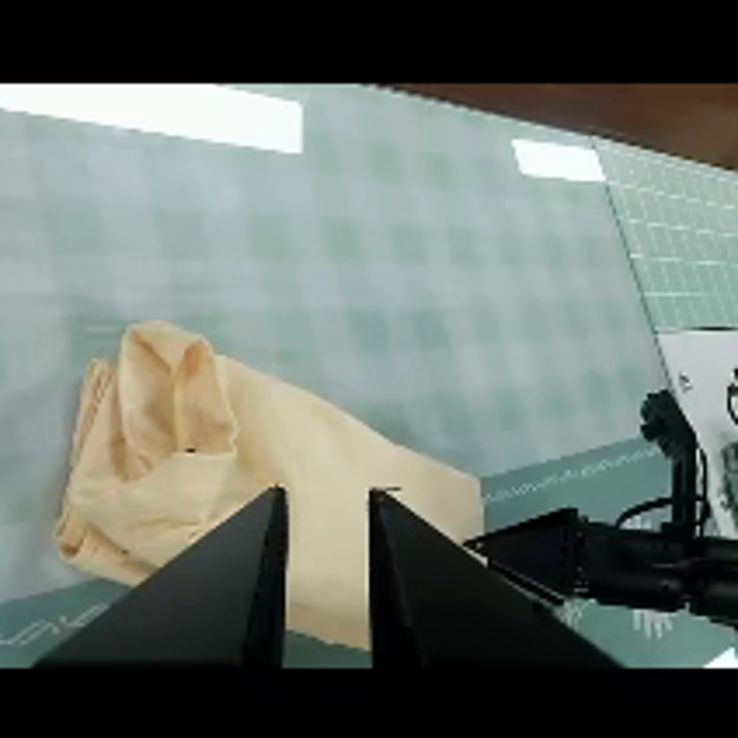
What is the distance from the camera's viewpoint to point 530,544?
540 millimetres

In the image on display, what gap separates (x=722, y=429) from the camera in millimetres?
1038

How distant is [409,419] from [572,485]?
208 millimetres

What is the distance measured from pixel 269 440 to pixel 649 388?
54.4cm

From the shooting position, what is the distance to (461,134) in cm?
83.0

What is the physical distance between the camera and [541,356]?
0.808 meters

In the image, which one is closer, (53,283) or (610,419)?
(53,283)

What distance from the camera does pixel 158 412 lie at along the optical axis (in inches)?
19.27

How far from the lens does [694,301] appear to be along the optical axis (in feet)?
3.548

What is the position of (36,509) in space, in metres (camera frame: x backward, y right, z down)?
(-0.441, -0.178, 0.076)

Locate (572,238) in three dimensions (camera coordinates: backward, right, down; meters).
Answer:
(-0.917, 0.220, -0.141)

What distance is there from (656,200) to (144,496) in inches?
33.81

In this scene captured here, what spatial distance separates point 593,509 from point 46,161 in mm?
557

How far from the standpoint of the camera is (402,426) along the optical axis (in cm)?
65.0

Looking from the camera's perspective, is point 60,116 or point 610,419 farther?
point 610,419

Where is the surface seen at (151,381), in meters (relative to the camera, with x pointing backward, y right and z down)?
(-0.493, -0.129, 0.007)

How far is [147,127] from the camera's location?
1.873 ft

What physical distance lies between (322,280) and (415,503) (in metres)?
0.182

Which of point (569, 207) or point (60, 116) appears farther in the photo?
point (569, 207)

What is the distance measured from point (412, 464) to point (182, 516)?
21.4 centimetres

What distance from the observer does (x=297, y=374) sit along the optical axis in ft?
1.950
